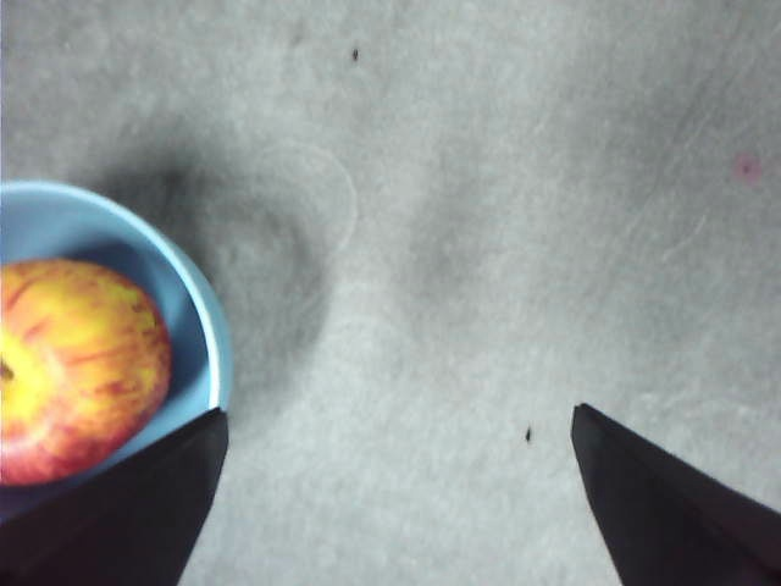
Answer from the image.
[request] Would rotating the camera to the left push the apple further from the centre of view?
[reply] No.
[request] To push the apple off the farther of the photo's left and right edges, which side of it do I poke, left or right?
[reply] Left.
